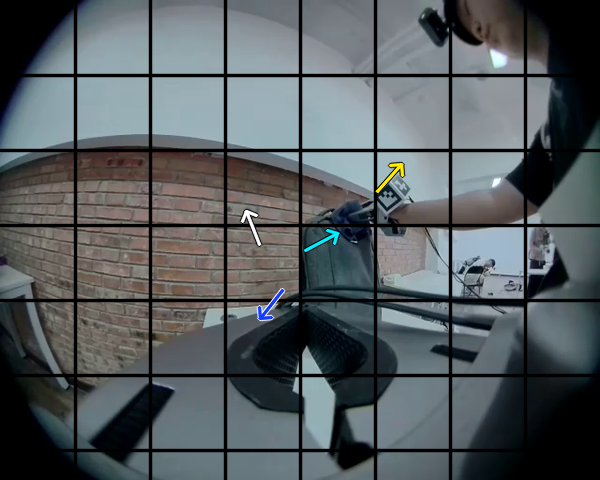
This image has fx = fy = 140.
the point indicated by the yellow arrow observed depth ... 0.992 m
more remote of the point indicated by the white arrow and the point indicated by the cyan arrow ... the point indicated by the white arrow
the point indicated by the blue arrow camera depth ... 0.086 m
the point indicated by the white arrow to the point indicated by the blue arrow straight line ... 0.586 m
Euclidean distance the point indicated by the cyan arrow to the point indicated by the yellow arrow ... 1.141 m
